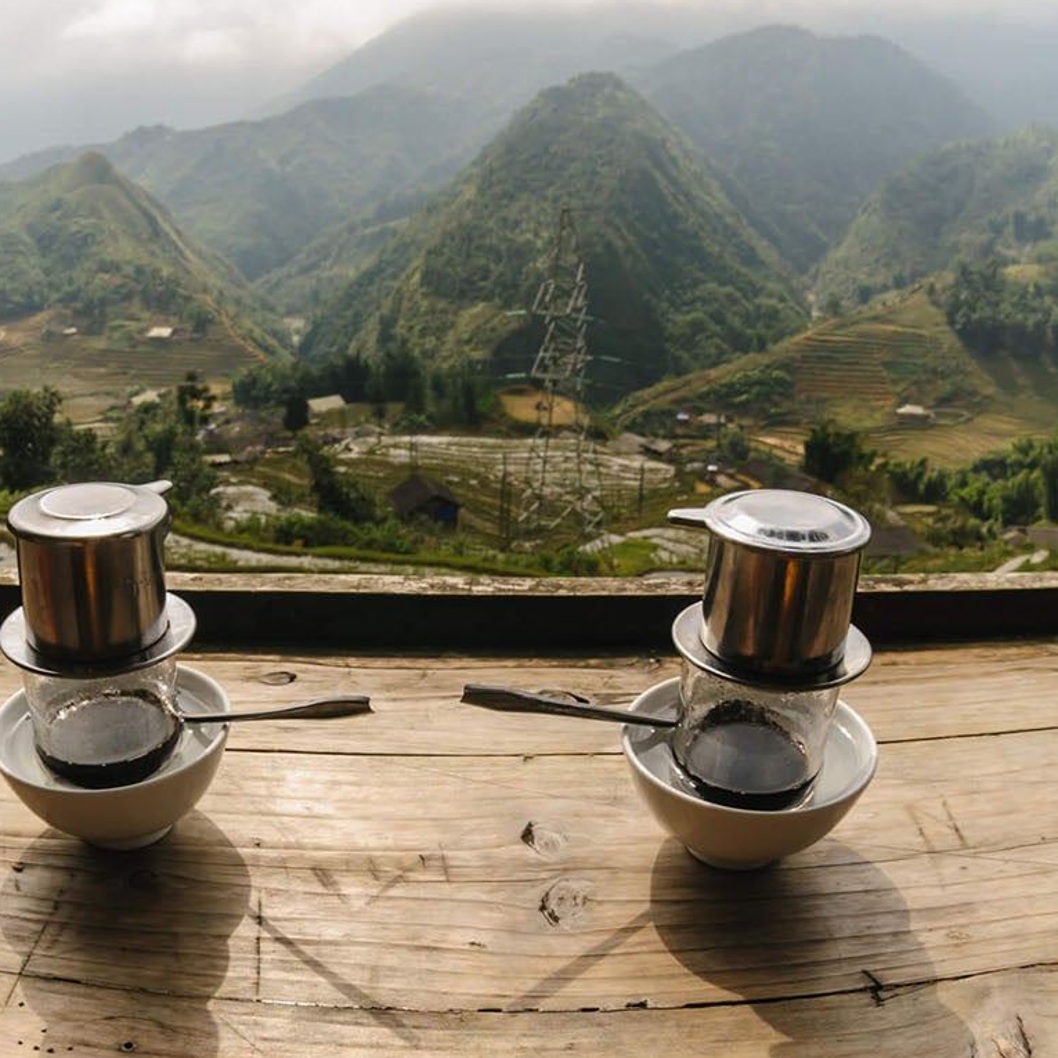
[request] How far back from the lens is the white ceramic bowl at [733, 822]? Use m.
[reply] About 0.472 m
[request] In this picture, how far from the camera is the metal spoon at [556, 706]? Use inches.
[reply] About 17.5 in
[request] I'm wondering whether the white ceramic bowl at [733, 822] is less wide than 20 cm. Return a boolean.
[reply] True
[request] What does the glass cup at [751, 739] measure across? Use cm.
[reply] About 6.8 cm
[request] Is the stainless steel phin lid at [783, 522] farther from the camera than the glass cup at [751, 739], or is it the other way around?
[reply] The glass cup
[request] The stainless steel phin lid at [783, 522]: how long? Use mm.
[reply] About 79 mm
